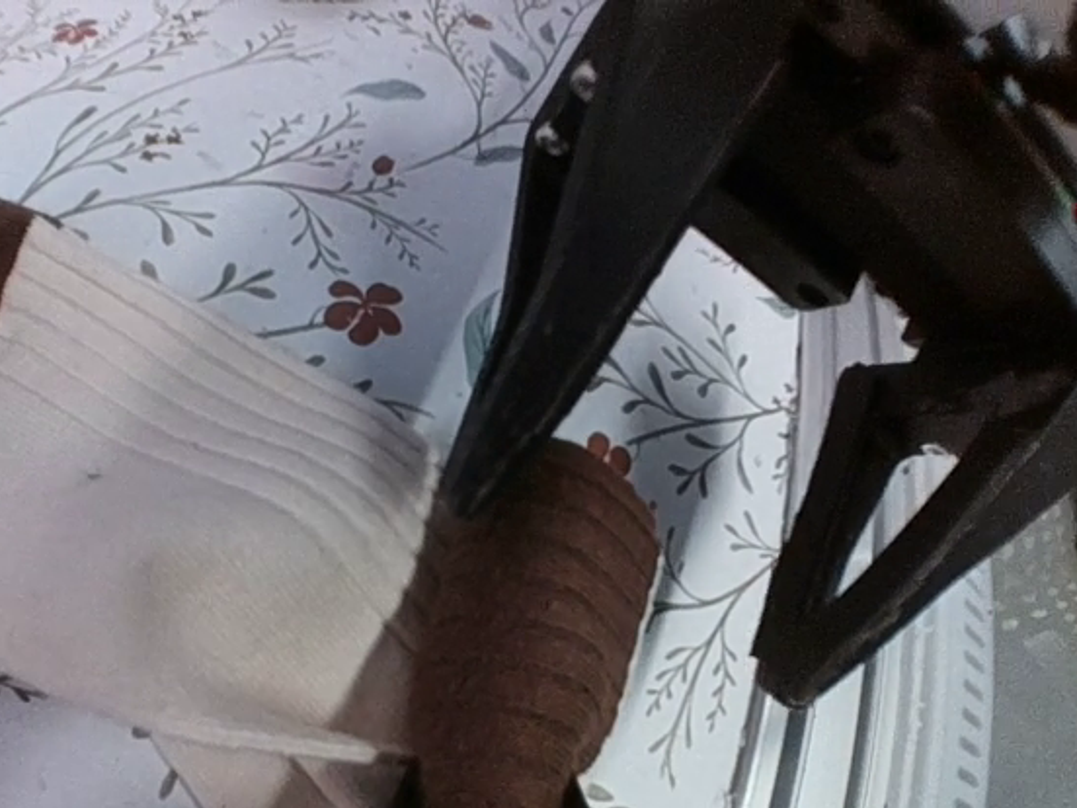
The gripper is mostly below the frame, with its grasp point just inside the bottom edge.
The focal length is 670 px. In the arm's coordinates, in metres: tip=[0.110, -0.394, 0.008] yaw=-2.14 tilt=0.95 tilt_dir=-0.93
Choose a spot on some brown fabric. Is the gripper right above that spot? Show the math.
Brown fabric: pixel (523, 646)
Spot straight below the gripper: (489, 795)
Offset right in the image ≈ -0.003 m
Offset up in the image ≈ 0.022 m
Image right, in the arm's axes = (cos(yaw), sin(yaw)) = (cos(-2.14), sin(-2.14)) = (-0.539, -0.842)
Image up, in the arm's axes = (-sin(yaw), cos(yaw)) = (0.842, -0.539)
Move = offset right · image right + offset up · image up = -0.003 · (-0.539, -0.842) + 0.022 · (0.842, -0.539) = (0.020, -0.009) m
New position = tip + move = (0.110, -0.394) + (0.020, -0.009) = (0.130, -0.403) m
Length of the move = √(0.020² + (-0.009)²) = 0.022 m
Lined up (within 0.02 m)? 0.022 ≥ 0.02, so no
